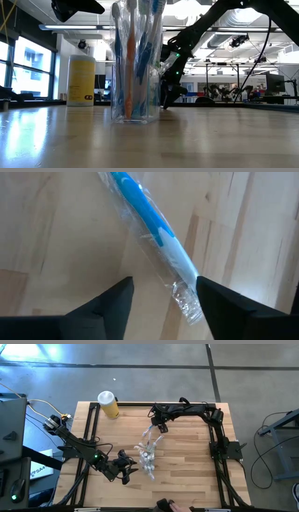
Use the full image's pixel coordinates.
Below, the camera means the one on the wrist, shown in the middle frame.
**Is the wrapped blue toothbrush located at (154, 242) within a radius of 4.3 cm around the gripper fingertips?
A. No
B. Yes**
B

